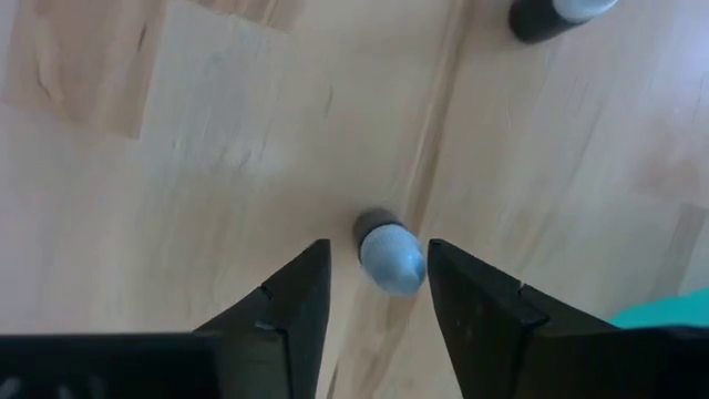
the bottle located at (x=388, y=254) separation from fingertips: 0.2 in.
